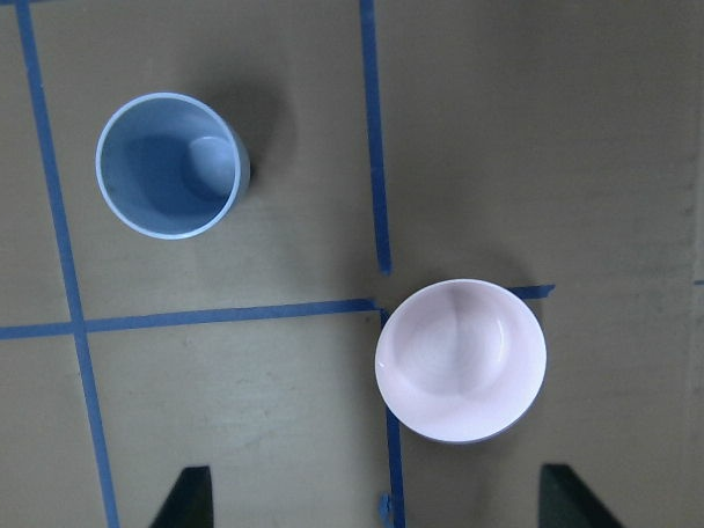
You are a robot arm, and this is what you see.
Would moving the gripper right in the camera's view bring it closer to the cup?
=> No
Is it true that the cup is anywhere but the right half of the image?
=> Yes
Would you need to subtract from the pink bowl @ [461, 358]'s x-coordinate to reach the centre's x?
=> Yes
